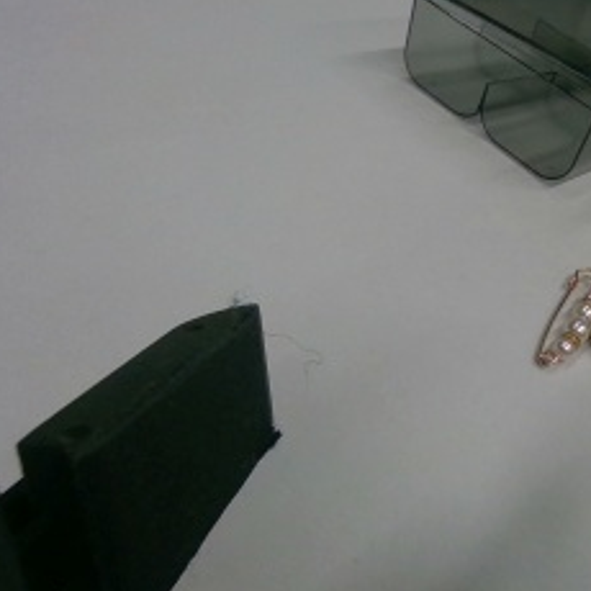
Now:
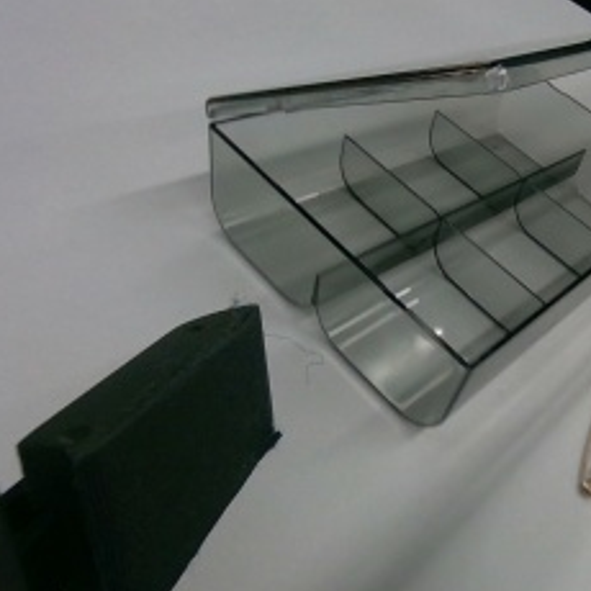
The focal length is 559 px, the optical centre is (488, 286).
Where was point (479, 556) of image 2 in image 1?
[425, 399]
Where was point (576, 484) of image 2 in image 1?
[533, 355]
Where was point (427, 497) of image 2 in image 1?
[380, 348]
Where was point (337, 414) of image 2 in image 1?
[300, 276]
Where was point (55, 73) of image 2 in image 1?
[66, 1]
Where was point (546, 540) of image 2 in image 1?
[495, 395]
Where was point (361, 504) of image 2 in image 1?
[314, 347]
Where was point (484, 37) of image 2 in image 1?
hidden
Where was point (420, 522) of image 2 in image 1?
[370, 367]
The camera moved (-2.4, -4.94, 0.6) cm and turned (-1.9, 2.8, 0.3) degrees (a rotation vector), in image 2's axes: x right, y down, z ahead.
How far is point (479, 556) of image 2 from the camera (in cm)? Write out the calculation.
In image 1: (425, 399)
Lens distortion: small
Without the rotation = (425, 399) rotated by (1.9, -2.8, -0.3) degrees = (398, 381)
Parallax in y = 381 - 556 = -175 px
Pixels from centre = 381 - 286 = 95 px
Depth = (focal length × move down - pixels from centre × move ahead) / parallax = (559 × (-4.94) - 95 × 0.6) / (-175) = (-2761.46 - 57) / (-175) = -2818.46 / (-175) = 16.1 cm
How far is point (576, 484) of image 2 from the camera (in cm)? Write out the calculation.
In image 1: (533, 355)
Lens distortion: small
Without the rotation = (533, 355) rotated by (1.9, -2.8, -0.3) degrees = (506, 336)
Parallax in y = 336 - 484 = -148 px
Pixels from centre = 336 - 286 = 50 px
Depth = (focal length × move down - pixels from centre × move ahead) / parallax = (559 × (-4.94) - 50 × 0.6) / (-148) = (-2761.46 - 30) / (-148) = -2791.46 / (-148) = 18.9 cm
